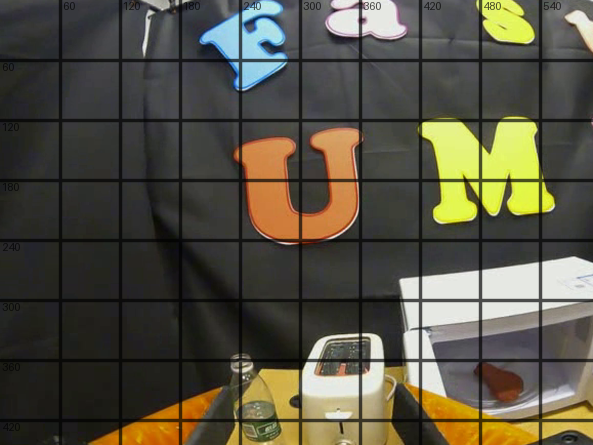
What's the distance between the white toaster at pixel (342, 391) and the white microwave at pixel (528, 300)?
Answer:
11.1 in
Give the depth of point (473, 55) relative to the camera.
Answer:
26.6 in
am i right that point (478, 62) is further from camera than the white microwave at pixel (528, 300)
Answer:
yes
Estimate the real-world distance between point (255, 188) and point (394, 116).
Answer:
14.9 in
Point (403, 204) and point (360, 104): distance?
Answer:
11.5 in
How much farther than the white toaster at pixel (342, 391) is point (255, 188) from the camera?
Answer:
15.7 in
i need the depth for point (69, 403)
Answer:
18.8 in
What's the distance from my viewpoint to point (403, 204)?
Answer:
28.0 in
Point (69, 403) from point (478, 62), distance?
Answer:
53.4 in
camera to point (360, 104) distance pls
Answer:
28.8 in
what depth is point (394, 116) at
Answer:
28.3 in
